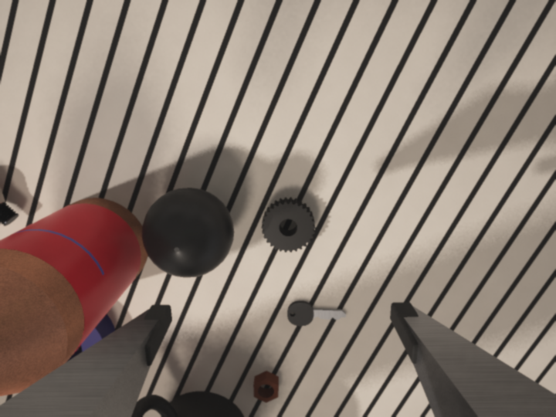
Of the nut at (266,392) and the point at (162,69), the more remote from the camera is the nut at (266,392).
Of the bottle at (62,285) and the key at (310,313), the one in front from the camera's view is the bottle.
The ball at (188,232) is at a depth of 0.22 meters.
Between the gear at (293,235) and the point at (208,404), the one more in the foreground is the gear at (293,235).
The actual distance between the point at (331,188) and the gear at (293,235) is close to 0.04 meters.
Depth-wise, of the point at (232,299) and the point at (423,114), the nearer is the point at (423,114).
